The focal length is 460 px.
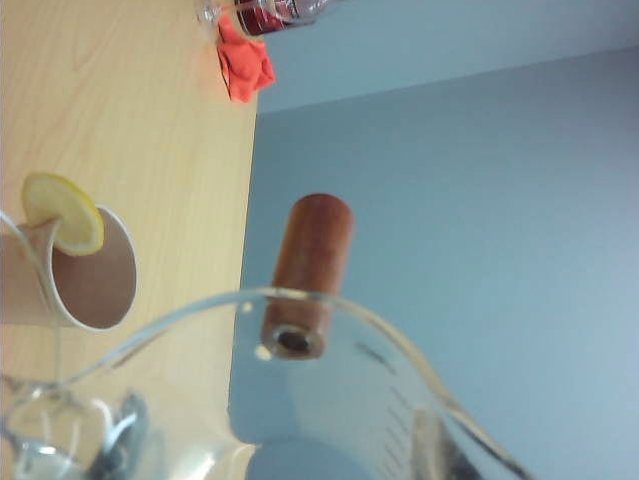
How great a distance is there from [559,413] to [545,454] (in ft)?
0.426

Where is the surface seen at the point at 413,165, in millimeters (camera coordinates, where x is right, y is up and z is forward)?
(414, 325, 2003)

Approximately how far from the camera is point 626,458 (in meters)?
1.328

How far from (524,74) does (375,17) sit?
0.732m

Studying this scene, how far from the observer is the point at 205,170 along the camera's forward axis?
639mm

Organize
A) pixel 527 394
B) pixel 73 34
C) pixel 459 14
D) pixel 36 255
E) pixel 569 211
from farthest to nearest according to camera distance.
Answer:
pixel 459 14, pixel 569 211, pixel 527 394, pixel 73 34, pixel 36 255

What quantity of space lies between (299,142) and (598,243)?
1352mm

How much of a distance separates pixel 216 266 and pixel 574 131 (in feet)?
5.776

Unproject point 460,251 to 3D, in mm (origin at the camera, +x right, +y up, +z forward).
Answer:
(539, -44, 1749)

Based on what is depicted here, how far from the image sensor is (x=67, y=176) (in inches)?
15.14

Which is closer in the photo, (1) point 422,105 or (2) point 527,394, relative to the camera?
(2) point 527,394

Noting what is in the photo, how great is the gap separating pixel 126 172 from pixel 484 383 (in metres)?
1.399

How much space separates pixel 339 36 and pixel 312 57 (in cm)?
16.2

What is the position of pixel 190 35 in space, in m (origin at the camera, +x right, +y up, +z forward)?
(-0.180, 0.286, 0.648)

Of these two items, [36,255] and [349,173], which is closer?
[36,255]

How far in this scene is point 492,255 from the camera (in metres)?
1.708

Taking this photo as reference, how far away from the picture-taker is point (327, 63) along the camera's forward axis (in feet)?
7.046

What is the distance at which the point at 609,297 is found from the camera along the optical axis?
1.524m

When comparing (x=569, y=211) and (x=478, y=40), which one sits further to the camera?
(x=478, y=40)

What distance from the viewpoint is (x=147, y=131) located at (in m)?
0.510

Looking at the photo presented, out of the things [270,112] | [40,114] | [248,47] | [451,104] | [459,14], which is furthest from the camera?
[270,112]

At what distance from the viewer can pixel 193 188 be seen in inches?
23.48

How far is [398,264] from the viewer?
5.880 ft
